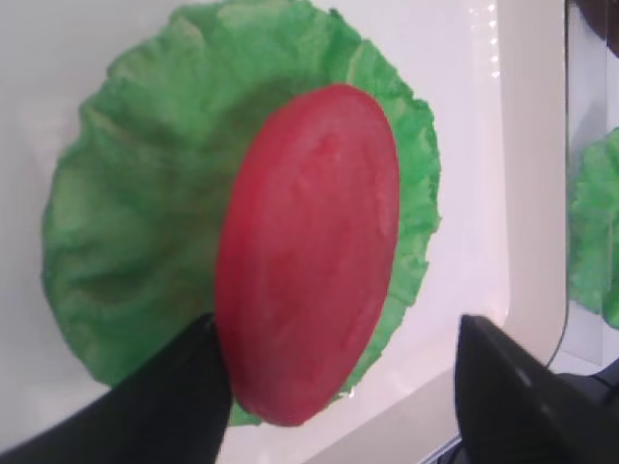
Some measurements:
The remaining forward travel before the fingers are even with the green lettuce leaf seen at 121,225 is 1.5 cm.
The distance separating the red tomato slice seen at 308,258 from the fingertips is 2.0 cm.
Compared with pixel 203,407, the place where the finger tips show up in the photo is higher.
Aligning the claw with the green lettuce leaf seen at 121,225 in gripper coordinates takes 5.3 cm to the left and 2.1 cm up.
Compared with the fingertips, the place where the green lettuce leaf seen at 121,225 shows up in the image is higher.
